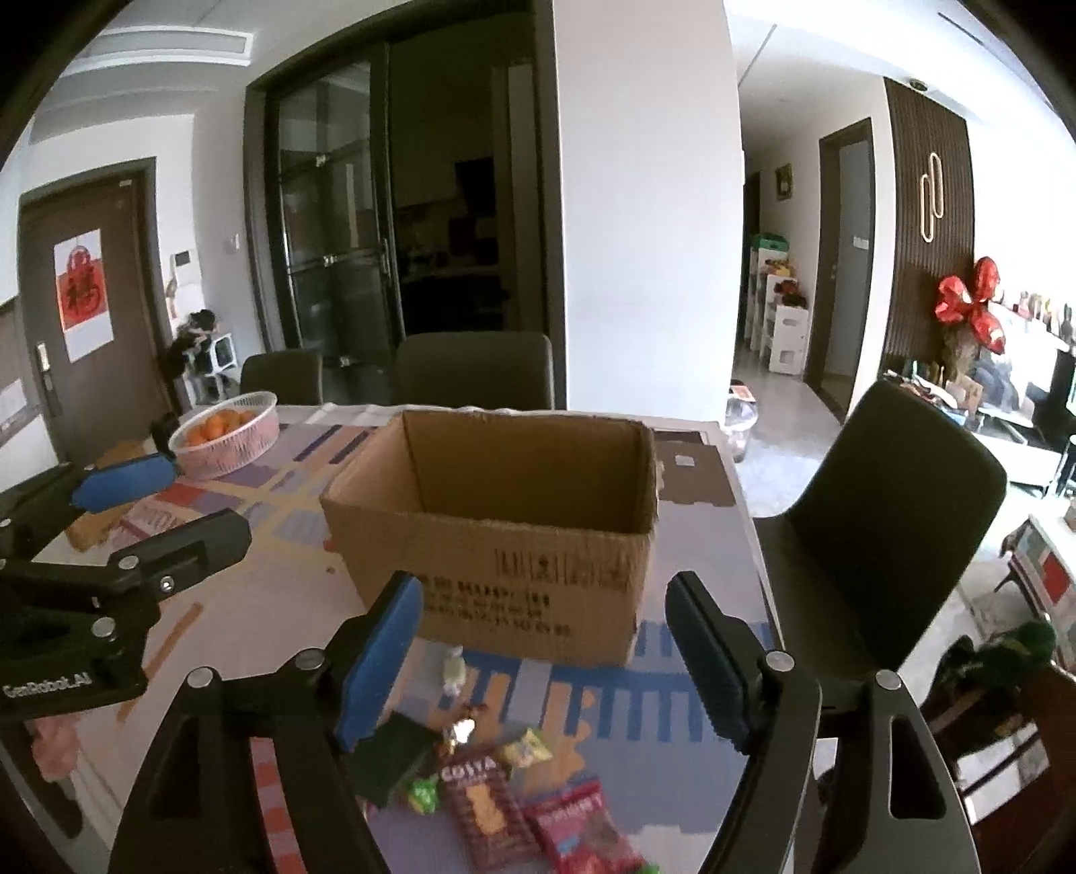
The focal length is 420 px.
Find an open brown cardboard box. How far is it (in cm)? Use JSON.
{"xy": [497, 530], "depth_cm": 23.8}
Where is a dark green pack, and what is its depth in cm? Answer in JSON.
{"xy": [390, 756], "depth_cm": 21.4}
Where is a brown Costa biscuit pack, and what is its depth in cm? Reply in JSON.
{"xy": [481, 811], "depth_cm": 19.5}
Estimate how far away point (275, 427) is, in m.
0.70
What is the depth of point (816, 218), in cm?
238.8
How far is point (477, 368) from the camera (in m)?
0.85
